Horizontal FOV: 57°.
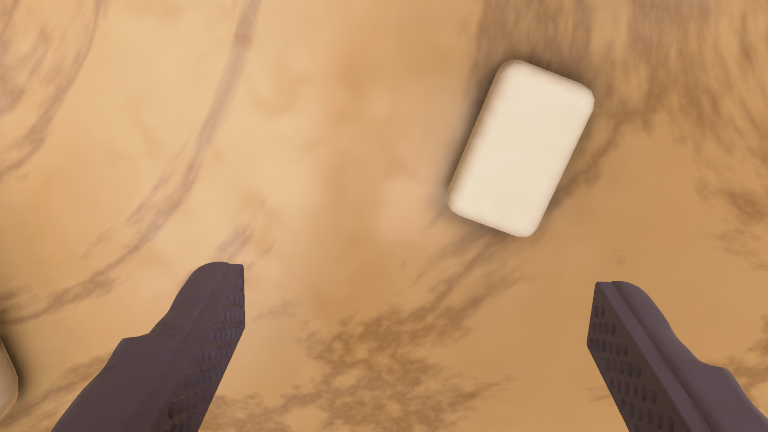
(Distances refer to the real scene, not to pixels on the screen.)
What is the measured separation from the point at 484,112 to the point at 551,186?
1.77 inches

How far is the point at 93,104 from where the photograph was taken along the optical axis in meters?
0.334

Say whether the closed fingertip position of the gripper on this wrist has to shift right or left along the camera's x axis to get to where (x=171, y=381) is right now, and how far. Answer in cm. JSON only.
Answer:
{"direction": "left", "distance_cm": 4.3}

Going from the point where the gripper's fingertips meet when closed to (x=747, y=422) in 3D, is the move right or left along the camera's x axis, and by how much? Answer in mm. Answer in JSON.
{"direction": "right", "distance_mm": 49}

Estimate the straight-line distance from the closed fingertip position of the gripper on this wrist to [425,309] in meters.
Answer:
0.198

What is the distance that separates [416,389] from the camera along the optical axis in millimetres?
378

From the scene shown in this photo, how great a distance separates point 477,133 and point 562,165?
0.133 feet

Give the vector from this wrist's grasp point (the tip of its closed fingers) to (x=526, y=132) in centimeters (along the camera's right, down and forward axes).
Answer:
(5.4, -5.7, 14.3)

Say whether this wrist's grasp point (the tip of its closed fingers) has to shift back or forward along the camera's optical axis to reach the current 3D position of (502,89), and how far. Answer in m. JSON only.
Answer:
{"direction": "forward", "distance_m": 0.139}

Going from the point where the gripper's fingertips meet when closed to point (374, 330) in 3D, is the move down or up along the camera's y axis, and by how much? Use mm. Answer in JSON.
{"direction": "down", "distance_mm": 39}

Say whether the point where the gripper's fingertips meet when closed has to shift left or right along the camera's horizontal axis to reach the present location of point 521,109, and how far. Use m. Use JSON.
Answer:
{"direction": "right", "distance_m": 0.052}

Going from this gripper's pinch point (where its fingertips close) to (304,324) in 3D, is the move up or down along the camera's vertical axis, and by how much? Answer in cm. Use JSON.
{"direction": "down", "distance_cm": 3.5}

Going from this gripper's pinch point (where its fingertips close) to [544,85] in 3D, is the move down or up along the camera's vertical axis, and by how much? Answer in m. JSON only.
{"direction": "up", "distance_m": 0.077}

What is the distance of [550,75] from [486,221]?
7.0 centimetres

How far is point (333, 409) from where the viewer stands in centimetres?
38.4

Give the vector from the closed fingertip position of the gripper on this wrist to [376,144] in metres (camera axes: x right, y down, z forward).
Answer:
(-0.011, -0.055, 0.169)

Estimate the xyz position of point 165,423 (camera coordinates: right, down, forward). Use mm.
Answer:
(-34, 32, 111)

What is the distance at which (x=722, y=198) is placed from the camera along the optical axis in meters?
0.340

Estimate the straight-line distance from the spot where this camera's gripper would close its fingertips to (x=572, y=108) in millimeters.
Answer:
171

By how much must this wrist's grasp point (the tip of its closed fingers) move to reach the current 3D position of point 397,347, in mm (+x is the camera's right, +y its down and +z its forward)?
(-1, 48, 203)
